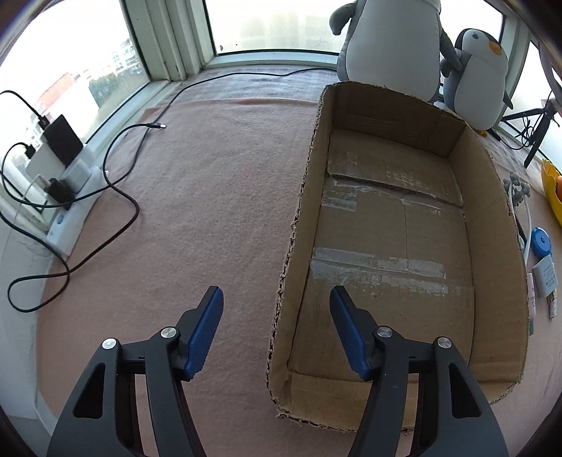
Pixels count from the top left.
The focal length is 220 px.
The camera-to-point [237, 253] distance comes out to 16.5 cm.
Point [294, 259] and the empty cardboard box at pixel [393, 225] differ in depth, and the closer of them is point [294, 259].
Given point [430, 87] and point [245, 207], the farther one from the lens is point [430, 87].
